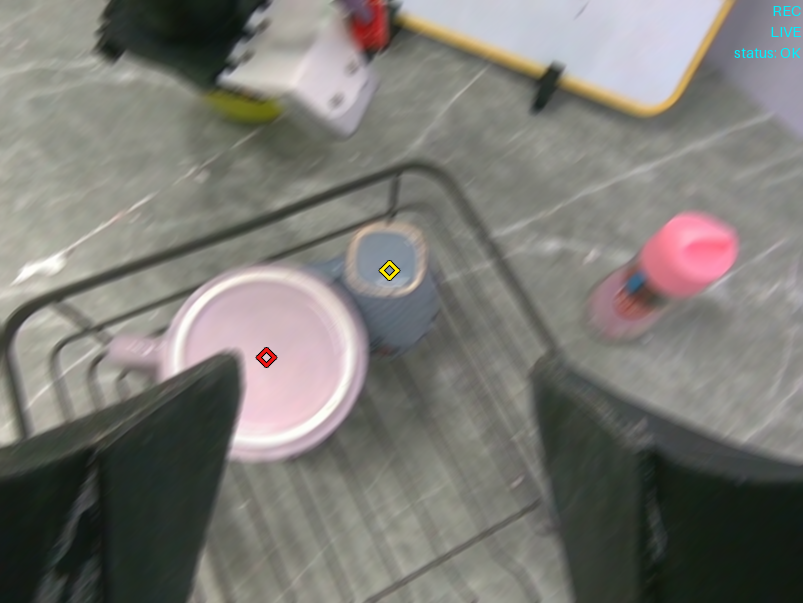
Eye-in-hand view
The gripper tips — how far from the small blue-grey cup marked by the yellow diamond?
14.5cm
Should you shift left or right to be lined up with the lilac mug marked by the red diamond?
left
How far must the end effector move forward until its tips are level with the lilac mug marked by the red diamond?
7.3cm
